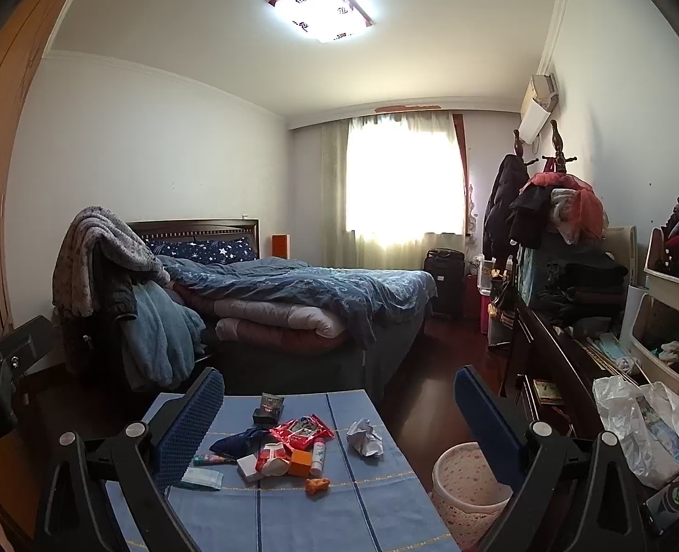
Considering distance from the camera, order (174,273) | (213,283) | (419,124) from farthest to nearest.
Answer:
(419,124) > (174,273) > (213,283)

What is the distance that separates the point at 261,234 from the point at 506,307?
2893 mm

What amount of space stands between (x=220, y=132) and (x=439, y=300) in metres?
3.076

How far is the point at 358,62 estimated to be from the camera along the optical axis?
2176mm

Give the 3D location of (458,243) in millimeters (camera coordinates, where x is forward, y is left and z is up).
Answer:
(3058, -1385, 389)

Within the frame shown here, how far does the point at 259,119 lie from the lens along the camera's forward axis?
322.9 centimetres

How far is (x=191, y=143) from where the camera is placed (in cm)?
238.4

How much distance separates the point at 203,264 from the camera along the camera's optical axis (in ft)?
7.371

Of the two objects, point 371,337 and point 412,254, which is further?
point 412,254

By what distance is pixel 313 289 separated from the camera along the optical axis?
94.1cm

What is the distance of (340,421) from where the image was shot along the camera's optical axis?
57.7 centimetres

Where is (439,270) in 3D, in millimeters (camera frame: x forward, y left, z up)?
(2882, -1068, 70)

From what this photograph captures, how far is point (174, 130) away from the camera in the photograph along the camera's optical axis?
2169 mm

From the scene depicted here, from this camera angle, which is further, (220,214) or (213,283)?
(220,214)

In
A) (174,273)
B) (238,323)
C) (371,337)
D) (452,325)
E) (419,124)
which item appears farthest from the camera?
(419,124)

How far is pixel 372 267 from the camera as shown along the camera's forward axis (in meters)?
3.515

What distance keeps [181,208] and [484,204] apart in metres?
3.277

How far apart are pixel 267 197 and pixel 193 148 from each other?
4.187 ft

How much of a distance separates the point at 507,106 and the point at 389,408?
341.1cm

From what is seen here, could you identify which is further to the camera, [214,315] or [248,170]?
[248,170]

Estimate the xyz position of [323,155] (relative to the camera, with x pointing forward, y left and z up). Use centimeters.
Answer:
(363.9, 22.2, 165.7)

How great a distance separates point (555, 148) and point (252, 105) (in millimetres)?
3387

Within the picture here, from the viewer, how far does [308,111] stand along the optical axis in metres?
3.510
